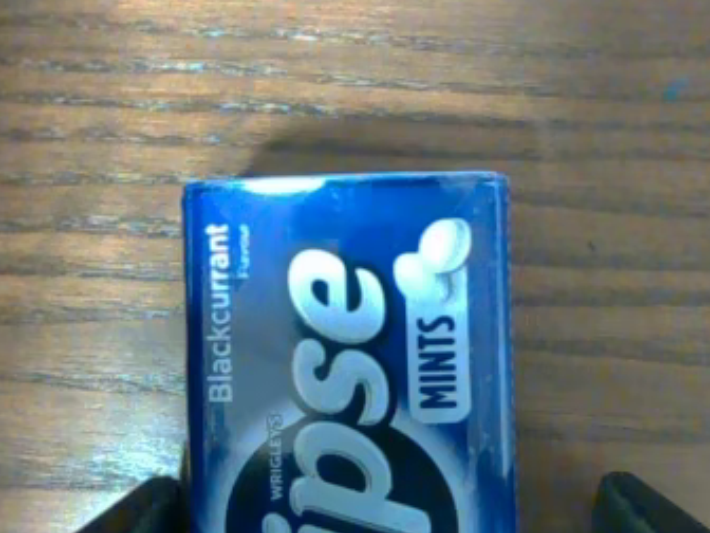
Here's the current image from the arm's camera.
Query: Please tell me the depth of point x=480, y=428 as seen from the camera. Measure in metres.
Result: 0.077 metres.
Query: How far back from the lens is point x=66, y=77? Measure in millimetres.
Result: 106 millimetres.
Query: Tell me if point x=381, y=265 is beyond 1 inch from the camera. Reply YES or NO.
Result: YES.
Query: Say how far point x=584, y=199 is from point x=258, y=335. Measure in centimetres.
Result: 5.2 centimetres.
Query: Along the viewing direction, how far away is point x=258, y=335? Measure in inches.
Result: 3.1 inches.
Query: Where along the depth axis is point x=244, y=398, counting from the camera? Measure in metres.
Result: 0.078 metres.
